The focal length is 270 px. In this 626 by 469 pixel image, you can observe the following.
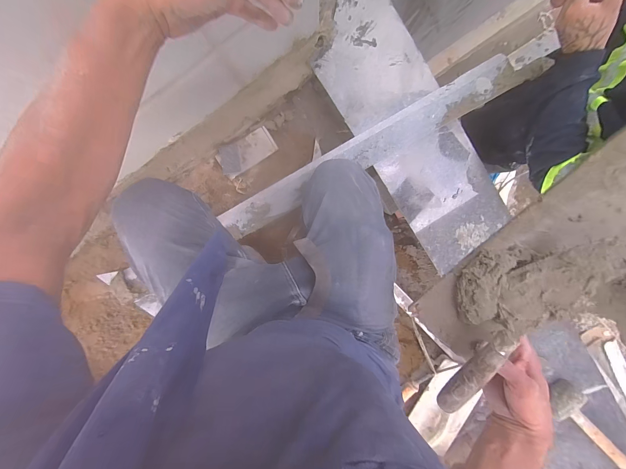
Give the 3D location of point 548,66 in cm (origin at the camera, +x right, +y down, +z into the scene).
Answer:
(51.3, -36.6, 57.9)

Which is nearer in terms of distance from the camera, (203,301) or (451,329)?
(203,301)

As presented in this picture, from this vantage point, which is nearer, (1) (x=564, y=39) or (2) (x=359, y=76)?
(1) (x=564, y=39)

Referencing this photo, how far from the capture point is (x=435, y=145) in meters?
0.648

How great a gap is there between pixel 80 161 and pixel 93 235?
25.38 inches

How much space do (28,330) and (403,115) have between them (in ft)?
2.253

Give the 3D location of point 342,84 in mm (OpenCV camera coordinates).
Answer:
(71, -359, 636)

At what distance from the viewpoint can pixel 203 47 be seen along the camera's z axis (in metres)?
0.451

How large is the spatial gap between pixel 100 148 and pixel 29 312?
0.155 metres

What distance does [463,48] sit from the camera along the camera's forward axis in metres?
1.575

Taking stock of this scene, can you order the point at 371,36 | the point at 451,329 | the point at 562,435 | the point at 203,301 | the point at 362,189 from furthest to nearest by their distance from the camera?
the point at 562,435
the point at 371,36
the point at 362,189
the point at 451,329
the point at 203,301

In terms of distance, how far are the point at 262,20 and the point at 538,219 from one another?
41.4 centimetres

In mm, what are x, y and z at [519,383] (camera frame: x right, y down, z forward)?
(260, 187, 334)

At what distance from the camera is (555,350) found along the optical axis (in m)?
0.725

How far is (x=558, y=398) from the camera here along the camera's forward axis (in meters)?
0.698

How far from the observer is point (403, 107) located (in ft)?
2.109

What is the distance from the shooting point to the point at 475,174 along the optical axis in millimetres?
663

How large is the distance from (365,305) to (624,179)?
1.171 feet

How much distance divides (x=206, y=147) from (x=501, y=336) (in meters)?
0.724

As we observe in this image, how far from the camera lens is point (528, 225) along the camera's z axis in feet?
1.098

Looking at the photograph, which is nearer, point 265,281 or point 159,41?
point 159,41

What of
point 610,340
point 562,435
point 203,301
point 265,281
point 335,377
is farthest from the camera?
point 610,340

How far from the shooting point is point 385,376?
43.1 centimetres
